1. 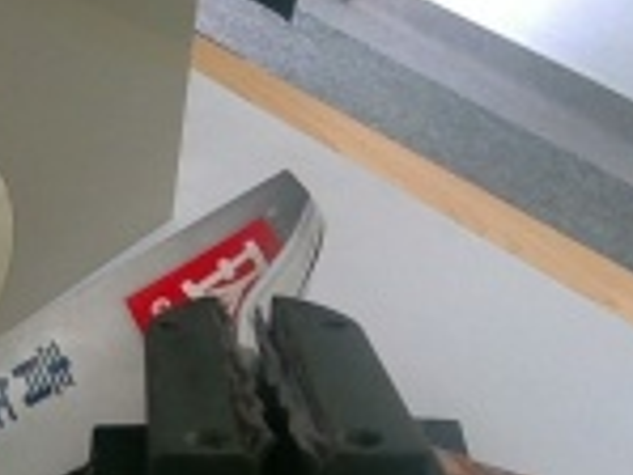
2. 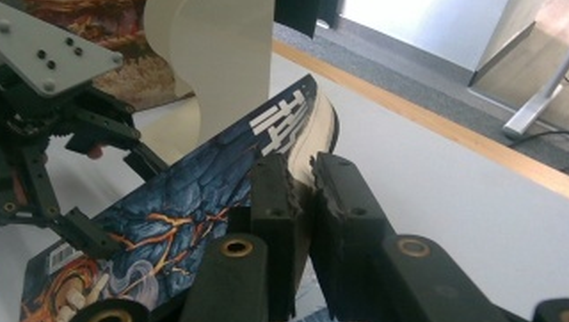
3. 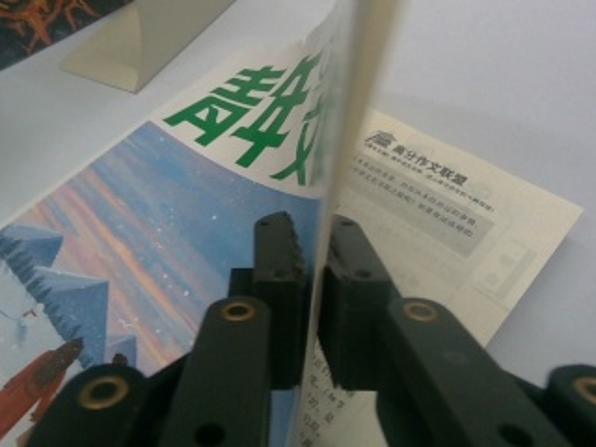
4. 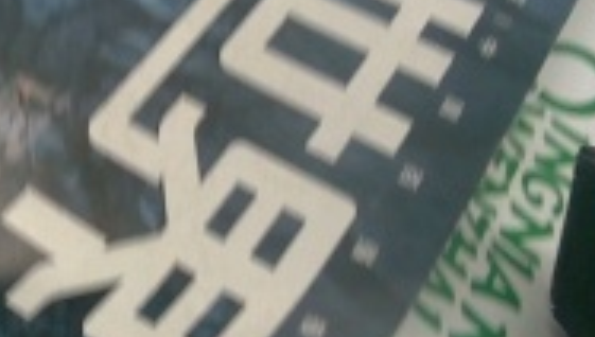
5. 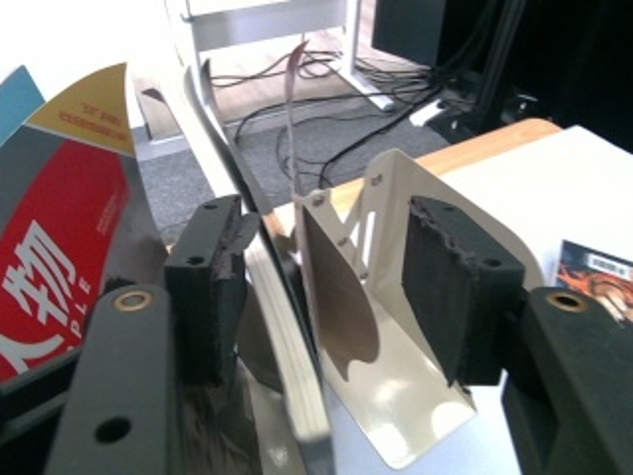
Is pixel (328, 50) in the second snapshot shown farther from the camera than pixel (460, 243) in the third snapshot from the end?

yes

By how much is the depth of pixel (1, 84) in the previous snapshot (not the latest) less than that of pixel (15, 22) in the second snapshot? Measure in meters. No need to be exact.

0.1

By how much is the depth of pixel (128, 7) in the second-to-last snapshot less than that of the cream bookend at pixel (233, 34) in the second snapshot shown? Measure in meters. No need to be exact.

0.2

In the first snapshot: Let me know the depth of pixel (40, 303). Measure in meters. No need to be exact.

0.4

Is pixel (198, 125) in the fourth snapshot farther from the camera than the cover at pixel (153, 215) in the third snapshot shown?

no

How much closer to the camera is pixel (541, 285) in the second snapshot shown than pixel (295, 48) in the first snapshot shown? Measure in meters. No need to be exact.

1.6

